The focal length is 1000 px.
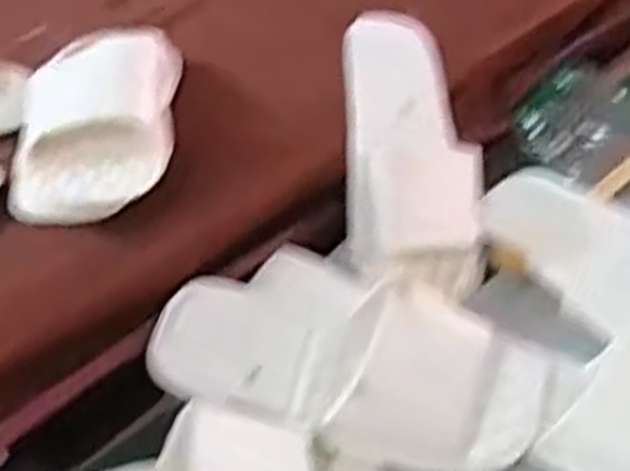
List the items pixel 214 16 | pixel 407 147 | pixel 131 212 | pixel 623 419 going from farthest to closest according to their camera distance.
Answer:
pixel 214 16, pixel 407 147, pixel 131 212, pixel 623 419

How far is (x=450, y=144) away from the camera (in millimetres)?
739

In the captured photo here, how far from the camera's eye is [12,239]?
24.61 inches

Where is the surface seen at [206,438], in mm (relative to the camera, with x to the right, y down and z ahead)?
(-59, 112, 546)

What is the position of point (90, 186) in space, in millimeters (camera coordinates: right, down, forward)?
(-140, -31, 622)

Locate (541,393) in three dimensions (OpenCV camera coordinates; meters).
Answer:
(0.142, 0.100, 0.622)

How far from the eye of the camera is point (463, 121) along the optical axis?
0.813 meters

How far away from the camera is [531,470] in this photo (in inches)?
23.07

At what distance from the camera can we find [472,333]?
60.5 centimetres

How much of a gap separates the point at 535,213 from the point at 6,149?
0.379m

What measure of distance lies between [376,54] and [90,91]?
8.42 inches

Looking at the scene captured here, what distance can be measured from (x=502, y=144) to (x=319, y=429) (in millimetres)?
355

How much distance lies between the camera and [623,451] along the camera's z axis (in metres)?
0.567

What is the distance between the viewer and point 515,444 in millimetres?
597

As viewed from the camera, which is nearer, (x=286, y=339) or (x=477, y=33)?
(x=286, y=339)

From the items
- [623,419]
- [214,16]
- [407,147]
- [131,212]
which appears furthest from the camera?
[214,16]

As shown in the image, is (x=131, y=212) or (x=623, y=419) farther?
(x=131, y=212)

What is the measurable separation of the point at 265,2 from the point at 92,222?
0.374 meters

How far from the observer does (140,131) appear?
654 mm

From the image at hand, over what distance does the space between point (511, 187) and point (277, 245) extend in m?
0.188

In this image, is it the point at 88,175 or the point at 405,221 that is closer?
the point at 88,175

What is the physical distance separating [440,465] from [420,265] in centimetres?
16.7

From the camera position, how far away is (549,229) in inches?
28.38
